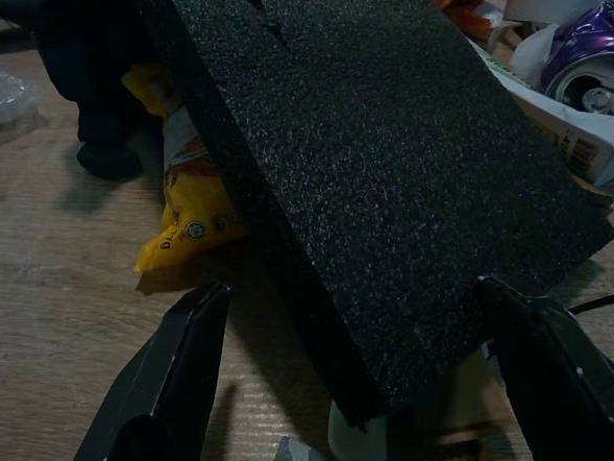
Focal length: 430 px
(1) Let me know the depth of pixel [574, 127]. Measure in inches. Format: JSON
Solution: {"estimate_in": 7.3}
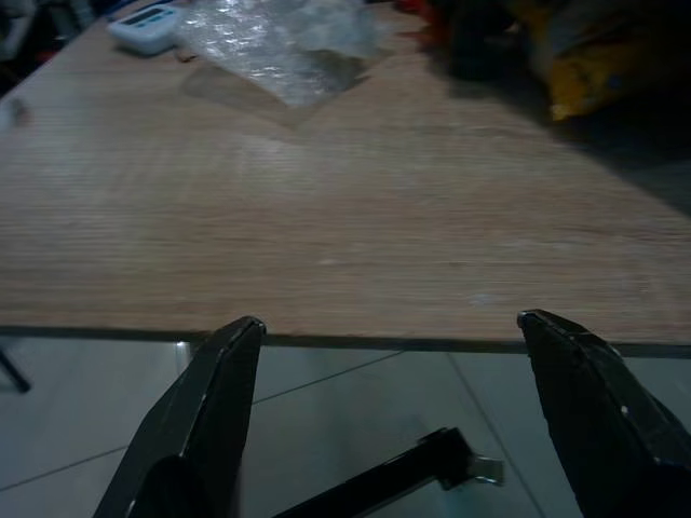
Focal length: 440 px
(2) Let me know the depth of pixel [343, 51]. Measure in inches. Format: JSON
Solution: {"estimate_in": 9.7}
